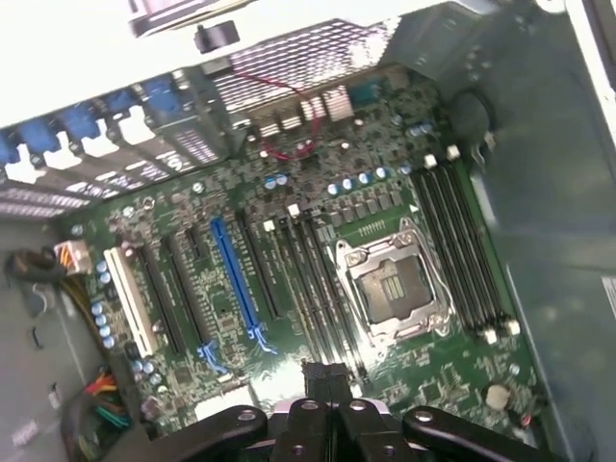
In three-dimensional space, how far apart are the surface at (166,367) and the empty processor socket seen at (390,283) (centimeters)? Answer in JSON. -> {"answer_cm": 19.1}
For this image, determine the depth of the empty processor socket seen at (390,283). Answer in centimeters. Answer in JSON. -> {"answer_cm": 30.8}
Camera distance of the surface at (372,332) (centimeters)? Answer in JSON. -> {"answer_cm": 30.4}
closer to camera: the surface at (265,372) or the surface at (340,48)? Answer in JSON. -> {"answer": "surface at (340,48)"}
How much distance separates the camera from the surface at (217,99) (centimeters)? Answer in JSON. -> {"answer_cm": 23.5}
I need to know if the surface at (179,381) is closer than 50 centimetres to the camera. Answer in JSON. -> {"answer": true}
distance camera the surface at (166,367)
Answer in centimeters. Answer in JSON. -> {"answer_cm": 30.1}
